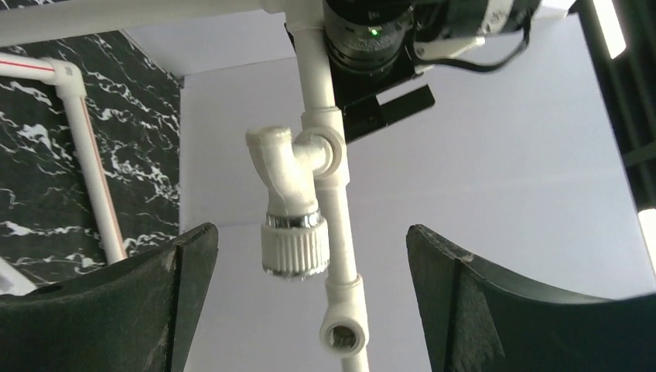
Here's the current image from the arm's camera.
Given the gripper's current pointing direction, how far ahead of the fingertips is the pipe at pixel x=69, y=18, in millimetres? To be level with the pipe at pixel x=69, y=18, the gripper must still advance 185 millimetres.
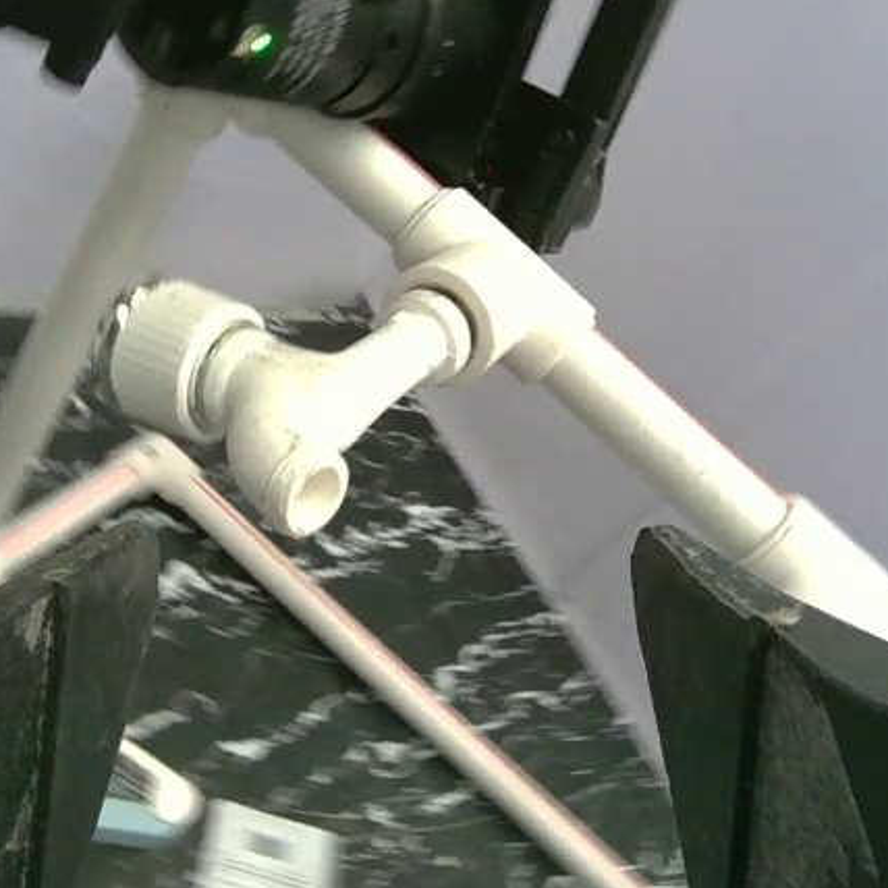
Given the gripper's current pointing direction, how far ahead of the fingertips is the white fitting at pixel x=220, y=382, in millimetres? To be level with the white fitting at pixel x=220, y=382, the gripper must still advance 66 millimetres.
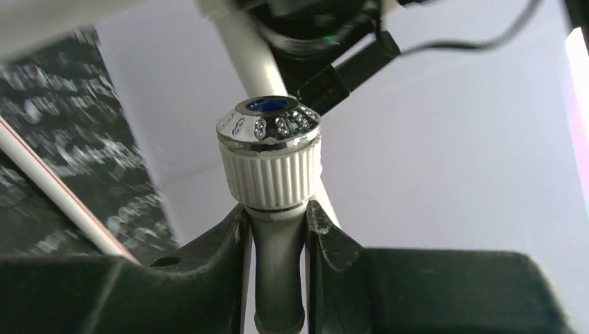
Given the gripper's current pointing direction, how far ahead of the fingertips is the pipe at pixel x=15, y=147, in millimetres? To be level with the pipe at pixel x=15, y=147, the gripper must still advance 195 millimetres.
